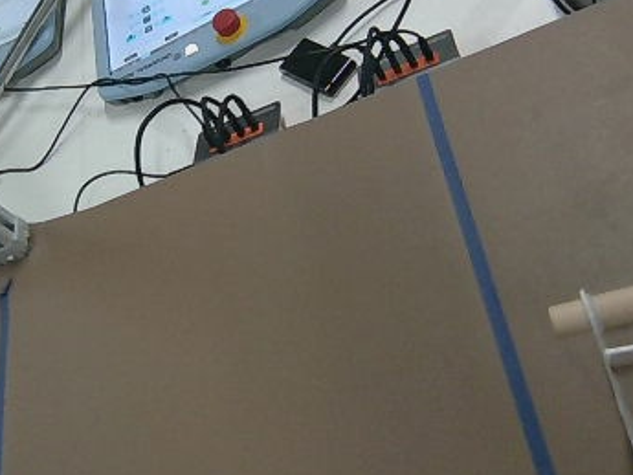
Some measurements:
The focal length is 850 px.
**Question:** Find the depth of the spot at pixel column 144, row 26. Give it in millimetres.
**Answer:** 940

**Question:** So how far away from us is the spot at pixel column 151, row 22 in this picture in millimetres?
**Answer:** 939

**Question:** Depth reading at the spot at pixel column 57, row 279 in millimetres?
**Answer:** 714

**Question:** distance the spot at pixel column 410, row 101 and the spot at pixel column 155, row 353
Give it in millimetres.
**Answer:** 272

**Question:** depth from camera for the spot at pixel column 155, row 353
Give it in millimetres.
**Answer:** 642

**Question:** How far off is the spot at pixel column 338, row 409 from whoever took this picture in millimetres?
**Answer:** 567

**Question:** Give me the range from the camera to the spot at pixel column 410, row 101. Give it in millimetres.
**Answer:** 652

